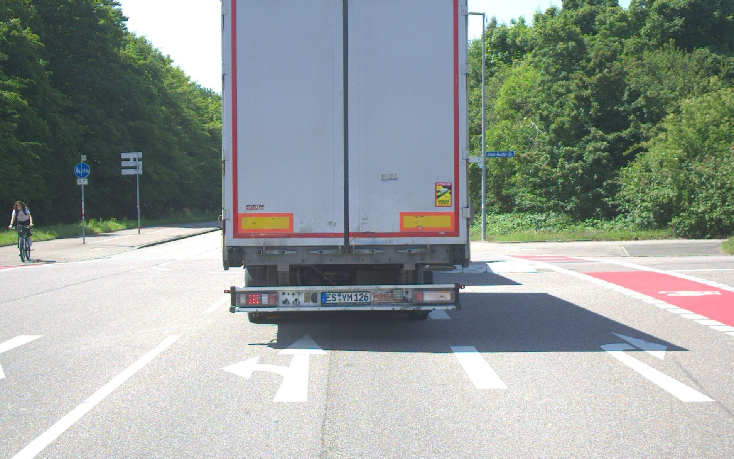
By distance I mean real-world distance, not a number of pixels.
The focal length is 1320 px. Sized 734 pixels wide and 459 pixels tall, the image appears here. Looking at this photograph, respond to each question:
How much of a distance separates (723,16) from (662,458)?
172ft

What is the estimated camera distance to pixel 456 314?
44.2 ft

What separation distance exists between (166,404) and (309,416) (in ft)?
3.94

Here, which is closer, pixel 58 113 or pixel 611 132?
pixel 611 132

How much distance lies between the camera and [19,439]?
842cm

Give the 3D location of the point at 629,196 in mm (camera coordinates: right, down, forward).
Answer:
(8998, -1133, 45259)

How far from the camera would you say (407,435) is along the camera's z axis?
340 inches

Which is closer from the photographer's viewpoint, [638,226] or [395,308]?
[395,308]

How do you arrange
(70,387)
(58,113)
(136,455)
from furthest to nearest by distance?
1. (58,113)
2. (70,387)
3. (136,455)

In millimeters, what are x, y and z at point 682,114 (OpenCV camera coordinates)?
(10822, -3917, 45360)

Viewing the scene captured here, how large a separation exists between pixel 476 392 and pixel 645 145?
41.3 meters

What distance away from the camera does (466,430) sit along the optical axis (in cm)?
877

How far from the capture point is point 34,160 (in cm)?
7489

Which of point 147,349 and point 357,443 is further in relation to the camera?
point 147,349

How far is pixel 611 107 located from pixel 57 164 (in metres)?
40.8

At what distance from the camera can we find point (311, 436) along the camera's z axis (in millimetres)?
8653

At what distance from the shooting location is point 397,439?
28.1 feet

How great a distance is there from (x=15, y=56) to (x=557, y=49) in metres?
31.0

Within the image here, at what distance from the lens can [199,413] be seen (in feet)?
31.2

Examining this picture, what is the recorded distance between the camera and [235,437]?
340 inches

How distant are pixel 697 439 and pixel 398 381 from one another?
3.25 meters

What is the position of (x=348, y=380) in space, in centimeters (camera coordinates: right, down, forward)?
(-15, 127, 1121)

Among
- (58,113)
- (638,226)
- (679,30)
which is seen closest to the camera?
(638,226)
